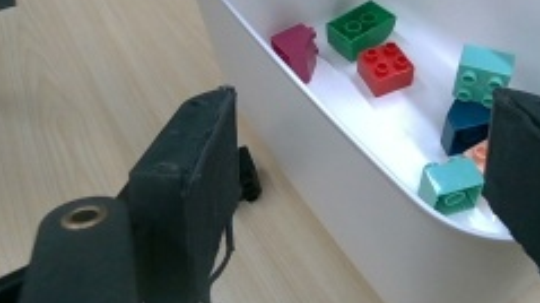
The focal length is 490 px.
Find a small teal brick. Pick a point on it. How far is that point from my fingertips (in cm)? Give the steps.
Where the fingertips would meet: pixel (358, 118), depth ~ 11.2 cm
Small teal brick: pixel (453, 179), depth ~ 28.6 cm
Forward = object depth - fingertip depth = 28.6 - 11.2 = 17.4 cm
Right of the fingertips ~ 6.9 cm
Down from the fingertips ~ 4.6 cm
Straight-line distance = sqrt(forward**2 + right**2 + down**2) = sqrt(17.4**2 + 6.9**2 + 4.6**2) = 19.3 cm
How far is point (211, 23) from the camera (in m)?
0.281
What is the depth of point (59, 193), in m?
0.333
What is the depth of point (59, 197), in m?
0.330
